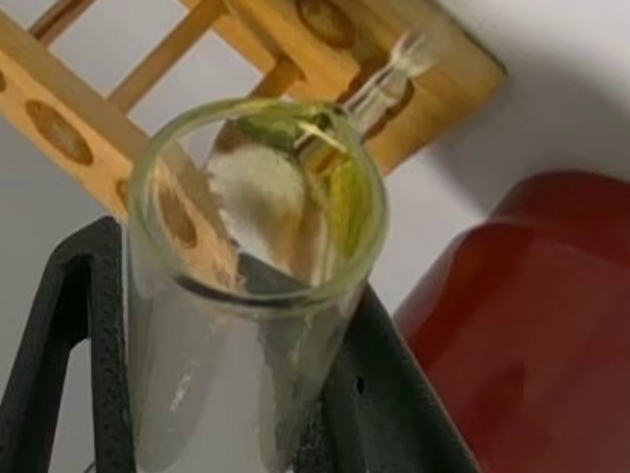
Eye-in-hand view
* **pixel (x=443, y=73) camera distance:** 26.5 centimetres
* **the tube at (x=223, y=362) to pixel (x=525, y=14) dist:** 17.5 centimetres
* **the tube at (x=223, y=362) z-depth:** 9.7 centimetres
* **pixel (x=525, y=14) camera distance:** 25.0 centimetres
